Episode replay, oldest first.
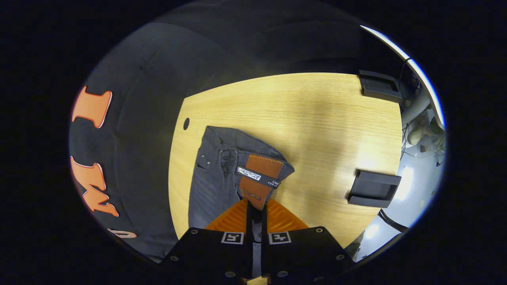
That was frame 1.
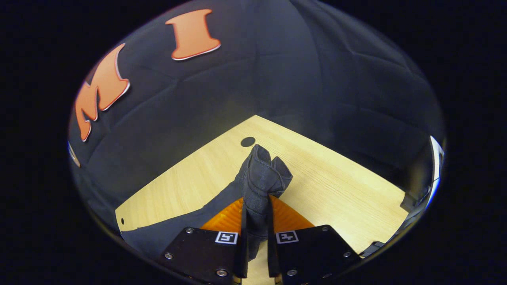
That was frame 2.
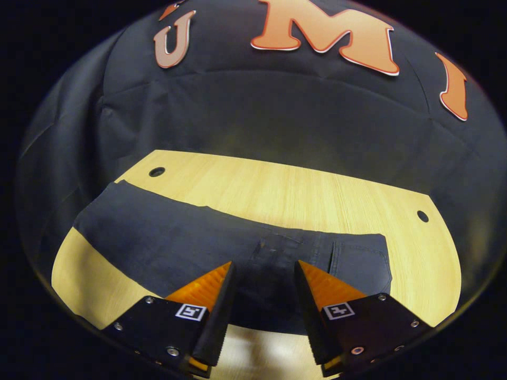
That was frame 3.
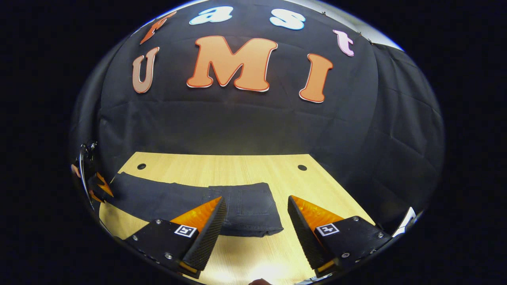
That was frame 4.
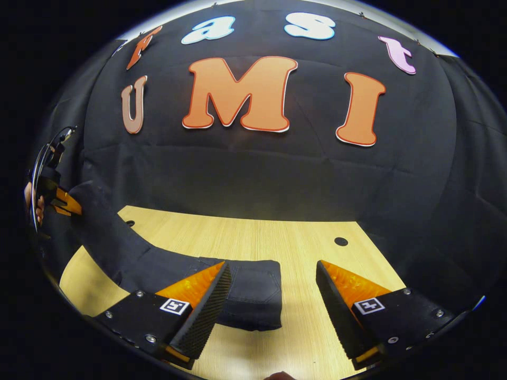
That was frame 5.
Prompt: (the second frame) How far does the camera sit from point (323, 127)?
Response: 26.6 in

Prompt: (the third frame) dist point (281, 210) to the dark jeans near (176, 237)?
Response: 9.1 in

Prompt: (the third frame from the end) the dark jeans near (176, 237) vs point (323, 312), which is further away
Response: the dark jeans near (176, 237)

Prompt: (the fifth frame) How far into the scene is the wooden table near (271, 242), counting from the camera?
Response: 21.7 in

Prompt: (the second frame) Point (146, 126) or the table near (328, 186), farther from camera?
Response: point (146, 126)

